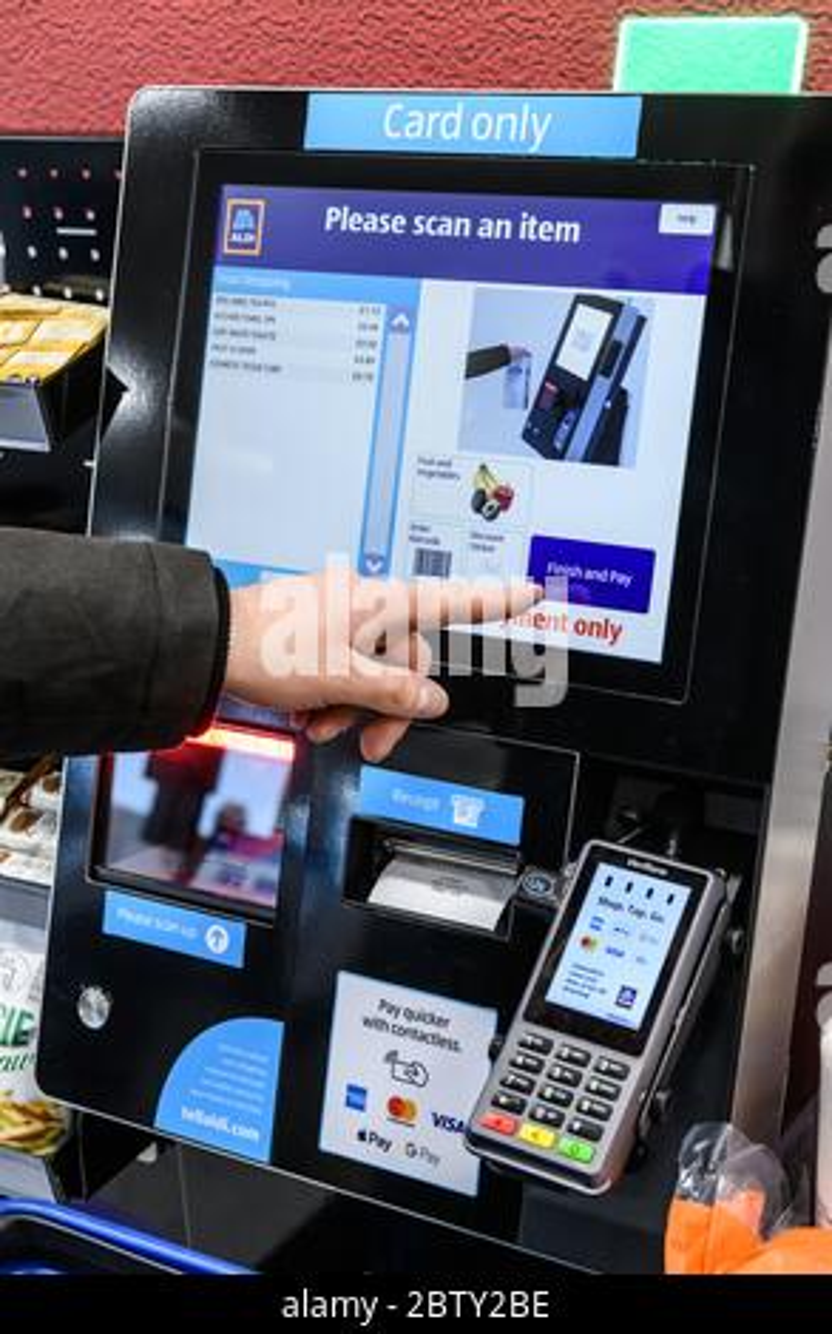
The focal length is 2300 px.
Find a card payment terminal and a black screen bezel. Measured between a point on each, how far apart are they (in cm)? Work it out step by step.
Card payment terminal: at (600, 1017), depth ≈ 127.2 cm
Black screen bezel: at (489, 183), depth ≈ 134.1 cm
Difference across the image ≈ 48.0 cm
Depth difference = 134.1 − 127.2 = 6.9 cm
Distance = √(difference across the image² + depth difference²) = √(48.0² + 6.9²) = 48.5 cm
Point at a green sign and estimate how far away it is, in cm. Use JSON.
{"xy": [711, 55], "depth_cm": 144.5}
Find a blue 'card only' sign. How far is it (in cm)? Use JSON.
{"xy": [475, 123], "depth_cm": 135.4}
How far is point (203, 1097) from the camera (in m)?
1.44
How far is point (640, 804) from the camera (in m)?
1.36
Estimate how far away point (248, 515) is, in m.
1.42
